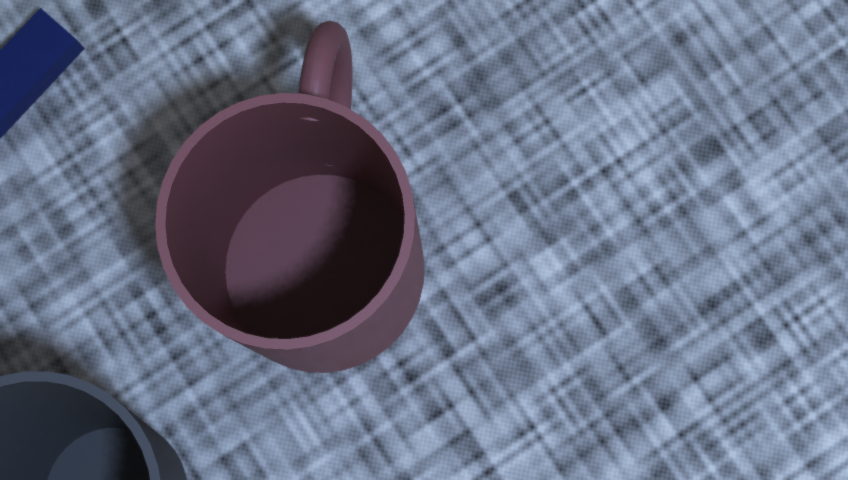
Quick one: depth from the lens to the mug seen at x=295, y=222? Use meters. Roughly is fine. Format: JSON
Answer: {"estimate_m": 0.52}
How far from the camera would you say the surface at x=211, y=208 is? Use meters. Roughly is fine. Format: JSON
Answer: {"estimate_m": 0.47}
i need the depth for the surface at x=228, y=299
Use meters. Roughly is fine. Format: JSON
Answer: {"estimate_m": 0.51}
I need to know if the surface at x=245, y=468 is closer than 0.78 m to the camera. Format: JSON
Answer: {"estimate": true}
